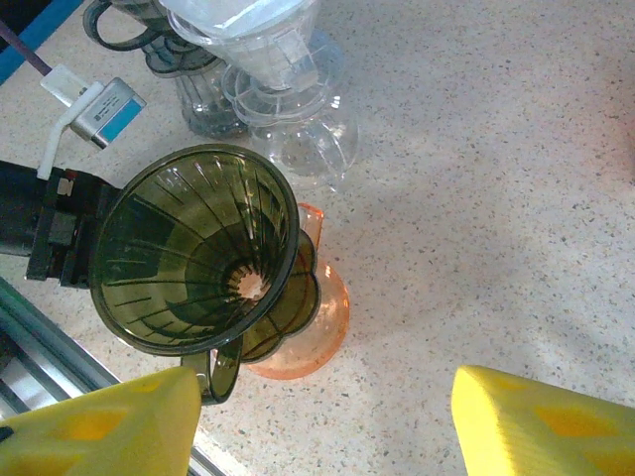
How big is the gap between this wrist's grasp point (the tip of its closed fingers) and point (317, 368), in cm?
22.2

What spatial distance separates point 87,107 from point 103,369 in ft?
0.753

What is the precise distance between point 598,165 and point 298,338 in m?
0.289

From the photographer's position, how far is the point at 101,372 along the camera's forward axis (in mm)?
344

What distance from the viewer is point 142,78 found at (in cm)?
48.5

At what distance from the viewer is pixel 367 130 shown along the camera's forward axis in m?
0.384

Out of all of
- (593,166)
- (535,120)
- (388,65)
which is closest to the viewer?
(593,166)

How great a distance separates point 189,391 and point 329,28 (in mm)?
462

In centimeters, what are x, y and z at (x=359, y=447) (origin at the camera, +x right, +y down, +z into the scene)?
(2.9, 14.8, 27.8)

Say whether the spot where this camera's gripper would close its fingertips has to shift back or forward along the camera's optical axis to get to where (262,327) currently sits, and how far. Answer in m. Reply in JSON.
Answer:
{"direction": "forward", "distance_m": 0.114}

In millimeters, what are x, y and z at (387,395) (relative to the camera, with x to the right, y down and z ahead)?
(51, 114, 288)

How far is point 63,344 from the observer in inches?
14.26

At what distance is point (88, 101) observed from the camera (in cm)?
24.2

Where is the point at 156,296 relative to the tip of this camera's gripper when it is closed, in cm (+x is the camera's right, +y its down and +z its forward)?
(-8.8, -0.6, 11.3)

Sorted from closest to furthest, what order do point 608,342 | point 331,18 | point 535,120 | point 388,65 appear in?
point 608,342 < point 535,120 < point 388,65 < point 331,18

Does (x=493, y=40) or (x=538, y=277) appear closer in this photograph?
(x=538, y=277)

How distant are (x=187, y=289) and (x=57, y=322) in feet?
0.779

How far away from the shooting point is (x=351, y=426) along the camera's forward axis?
0.935 ft

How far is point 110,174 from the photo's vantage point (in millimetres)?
433

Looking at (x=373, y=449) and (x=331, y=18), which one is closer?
(x=373, y=449)

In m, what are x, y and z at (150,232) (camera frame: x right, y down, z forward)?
(-0.091, -0.005, 0.210)

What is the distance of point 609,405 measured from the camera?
6.9cm

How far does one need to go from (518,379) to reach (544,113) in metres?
0.348

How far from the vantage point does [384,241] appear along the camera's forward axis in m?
0.336

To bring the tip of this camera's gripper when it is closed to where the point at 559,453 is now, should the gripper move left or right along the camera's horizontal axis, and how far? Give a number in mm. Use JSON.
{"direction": "right", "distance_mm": 33}

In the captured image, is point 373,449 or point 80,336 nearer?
point 373,449

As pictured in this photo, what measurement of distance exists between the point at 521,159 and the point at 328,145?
17.0 centimetres
